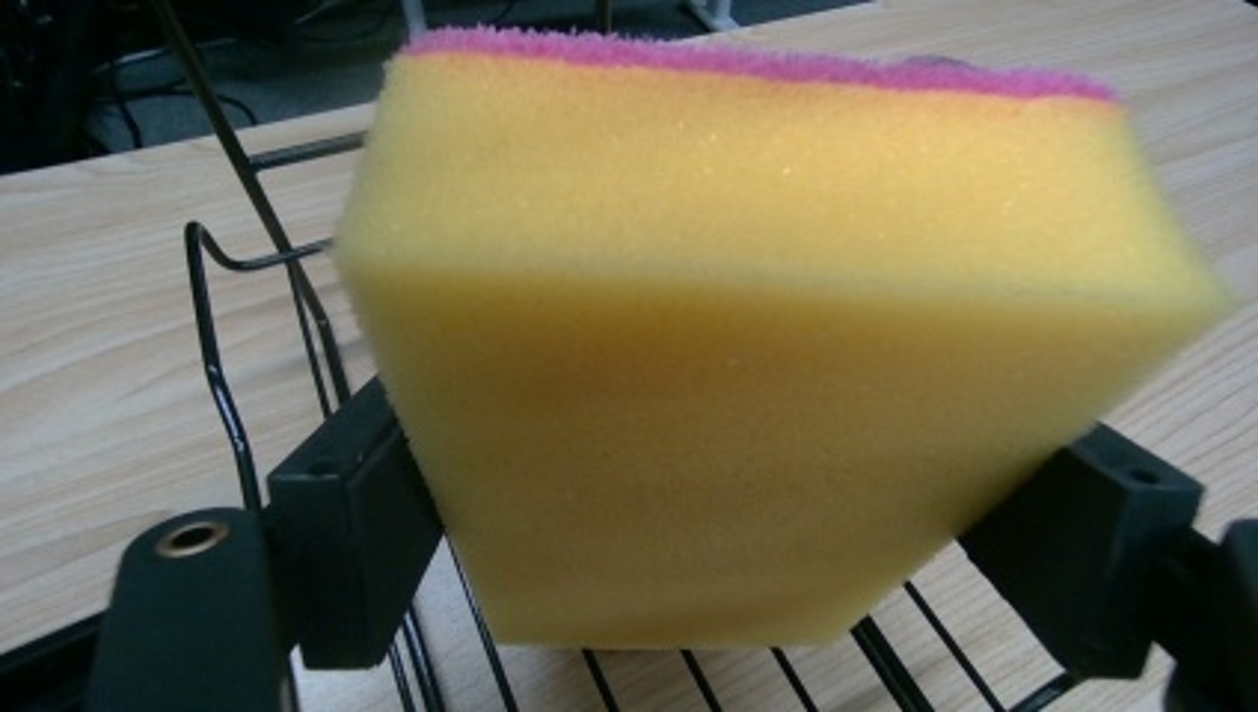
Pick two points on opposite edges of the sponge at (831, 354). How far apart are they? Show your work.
Physical size ≈ 6.2 cm
Edge pixels: (364, 330), (1155, 371)
Apparent size = sqrt((1155 - 364)^2 + (371 - 330)^2) = 792 px
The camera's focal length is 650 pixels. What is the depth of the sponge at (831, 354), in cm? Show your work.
Depth = focal length * physical size / apparent size = 650 * 6.2 / 792 = 5.1 cm
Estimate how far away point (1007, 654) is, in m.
0.169
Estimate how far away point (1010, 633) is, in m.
0.172
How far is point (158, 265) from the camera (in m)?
0.231
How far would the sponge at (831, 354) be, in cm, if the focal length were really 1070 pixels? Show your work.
Depth = focal length * physical size / apparent size = 1070 * 6.2 / 792 = 8.4 cm
